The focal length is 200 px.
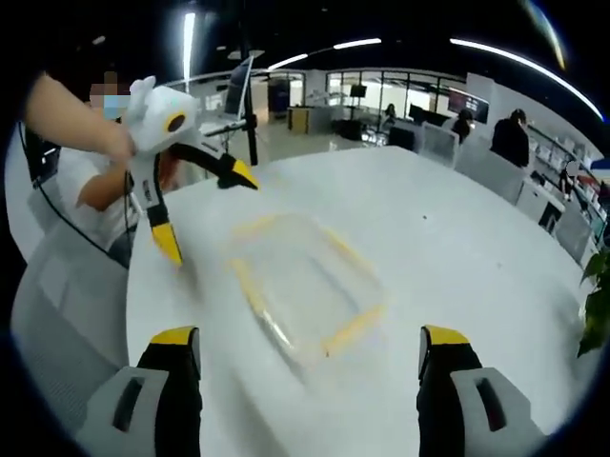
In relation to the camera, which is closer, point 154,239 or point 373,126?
point 154,239

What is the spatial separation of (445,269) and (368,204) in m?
0.23

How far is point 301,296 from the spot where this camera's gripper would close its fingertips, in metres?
0.13

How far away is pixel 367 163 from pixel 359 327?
0.62 m

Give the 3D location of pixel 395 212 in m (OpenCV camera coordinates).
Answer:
(0.190, -0.048, 0.417)

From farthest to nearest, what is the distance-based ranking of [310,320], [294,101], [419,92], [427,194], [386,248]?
[294,101]
[419,92]
[427,194]
[386,248]
[310,320]

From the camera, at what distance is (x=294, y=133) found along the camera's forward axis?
441.6cm

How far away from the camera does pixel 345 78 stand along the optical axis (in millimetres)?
4589

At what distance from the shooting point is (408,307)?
0.762 feet

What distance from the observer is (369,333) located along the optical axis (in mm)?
208

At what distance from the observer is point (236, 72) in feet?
1.86

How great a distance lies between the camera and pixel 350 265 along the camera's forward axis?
29.6 centimetres

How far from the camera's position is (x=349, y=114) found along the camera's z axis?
4.30 m

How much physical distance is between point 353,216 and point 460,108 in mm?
3013

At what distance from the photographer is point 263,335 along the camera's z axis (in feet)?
0.68

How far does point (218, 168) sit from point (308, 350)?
0.814 feet

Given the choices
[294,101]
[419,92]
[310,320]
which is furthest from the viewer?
[294,101]

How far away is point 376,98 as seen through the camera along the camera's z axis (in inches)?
167.71

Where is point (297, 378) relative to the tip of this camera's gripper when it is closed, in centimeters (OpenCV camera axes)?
(-2.3, 9.2, 4.0)

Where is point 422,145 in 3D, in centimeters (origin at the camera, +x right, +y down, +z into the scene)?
(120.4, -94.9, 175.0)

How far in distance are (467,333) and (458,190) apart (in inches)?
22.09

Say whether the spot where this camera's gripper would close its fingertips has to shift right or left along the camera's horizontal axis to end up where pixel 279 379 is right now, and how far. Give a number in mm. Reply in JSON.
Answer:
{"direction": "left", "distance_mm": 41}

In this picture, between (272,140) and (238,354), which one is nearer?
(238,354)

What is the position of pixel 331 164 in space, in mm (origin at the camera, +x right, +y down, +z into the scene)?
(75, -238, 654)

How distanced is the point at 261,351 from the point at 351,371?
0.10 metres

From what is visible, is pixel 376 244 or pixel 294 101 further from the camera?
pixel 294 101

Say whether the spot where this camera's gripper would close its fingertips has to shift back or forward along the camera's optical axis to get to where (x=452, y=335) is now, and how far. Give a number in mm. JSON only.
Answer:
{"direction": "back", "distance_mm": 50}
